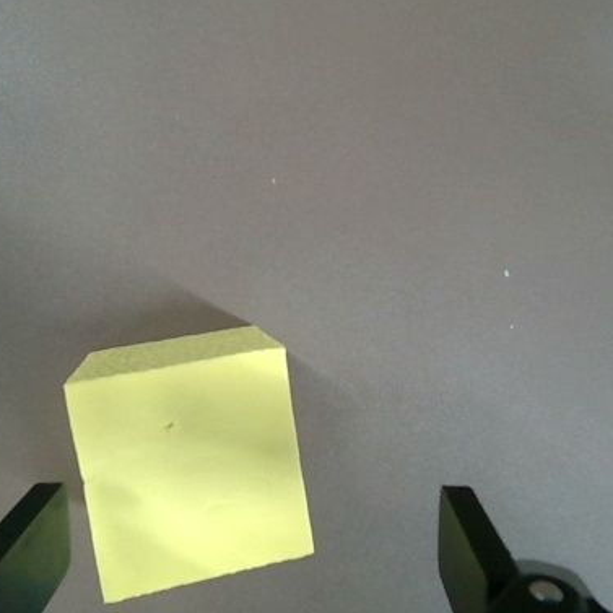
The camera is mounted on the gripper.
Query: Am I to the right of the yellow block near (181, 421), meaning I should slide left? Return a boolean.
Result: True
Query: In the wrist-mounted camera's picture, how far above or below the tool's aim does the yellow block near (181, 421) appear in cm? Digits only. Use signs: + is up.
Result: +2.4
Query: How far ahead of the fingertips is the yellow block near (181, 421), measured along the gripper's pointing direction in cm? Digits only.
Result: 0.9
